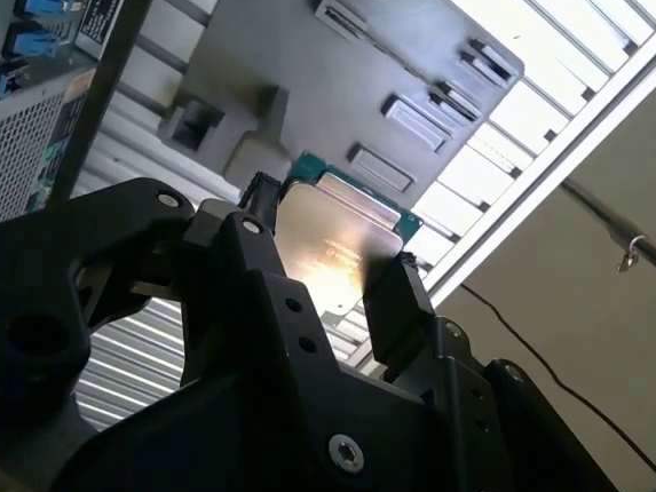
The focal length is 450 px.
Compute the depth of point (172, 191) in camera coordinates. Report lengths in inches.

4

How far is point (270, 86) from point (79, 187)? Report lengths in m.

0.19

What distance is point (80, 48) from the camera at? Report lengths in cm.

31

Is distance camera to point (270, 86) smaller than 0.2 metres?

no

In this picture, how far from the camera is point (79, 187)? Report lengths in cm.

39

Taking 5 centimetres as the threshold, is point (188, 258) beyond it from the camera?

yes

